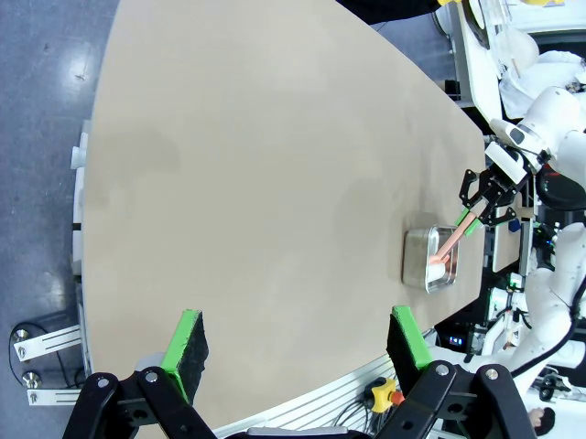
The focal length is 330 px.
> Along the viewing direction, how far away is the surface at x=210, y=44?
That's 31 cm.
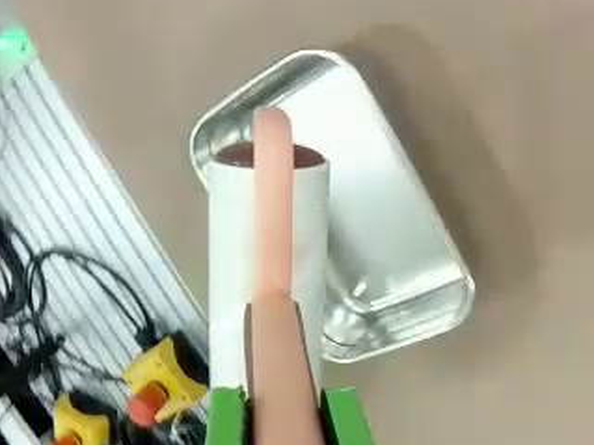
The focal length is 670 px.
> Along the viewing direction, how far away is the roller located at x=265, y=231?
That's 20 cm.
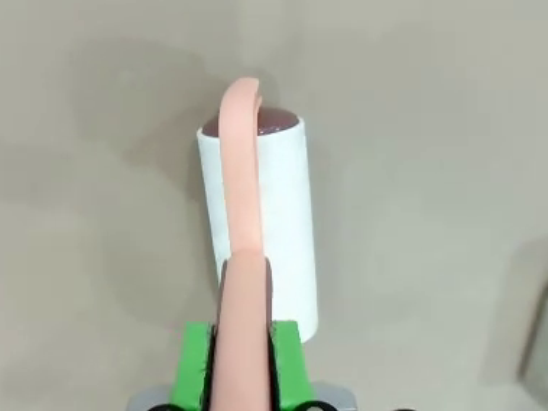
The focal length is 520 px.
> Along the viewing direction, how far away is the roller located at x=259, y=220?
That's 18 cm.
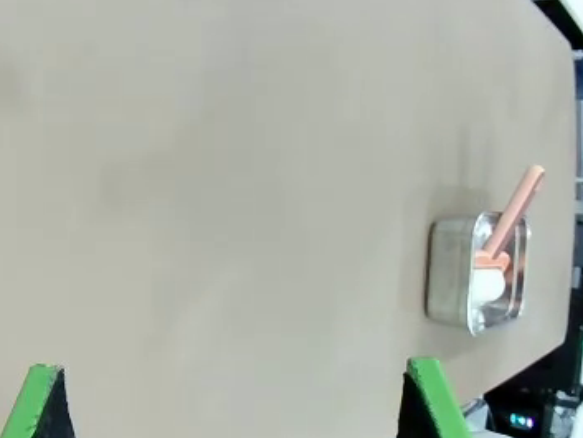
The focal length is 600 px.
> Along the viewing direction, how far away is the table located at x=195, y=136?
That's 37 cm.
